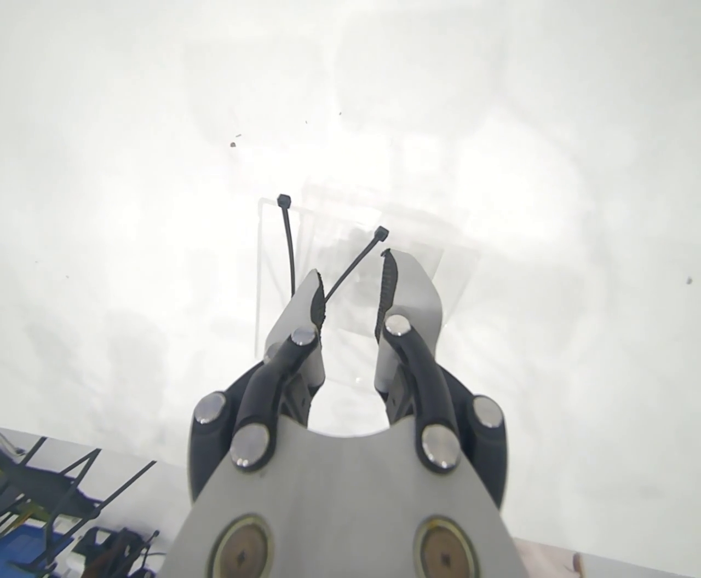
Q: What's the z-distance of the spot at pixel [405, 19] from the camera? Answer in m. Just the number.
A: 0.093
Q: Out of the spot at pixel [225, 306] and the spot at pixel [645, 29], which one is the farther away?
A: spot at pixel [225, 306]
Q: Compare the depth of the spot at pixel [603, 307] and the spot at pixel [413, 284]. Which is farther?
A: spot at pixel [603, 307]
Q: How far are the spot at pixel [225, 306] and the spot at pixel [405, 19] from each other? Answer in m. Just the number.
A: 0.189
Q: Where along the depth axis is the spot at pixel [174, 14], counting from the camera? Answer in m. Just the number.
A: 0.106
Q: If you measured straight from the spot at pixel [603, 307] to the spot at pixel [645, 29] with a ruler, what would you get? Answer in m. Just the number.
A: 0.118
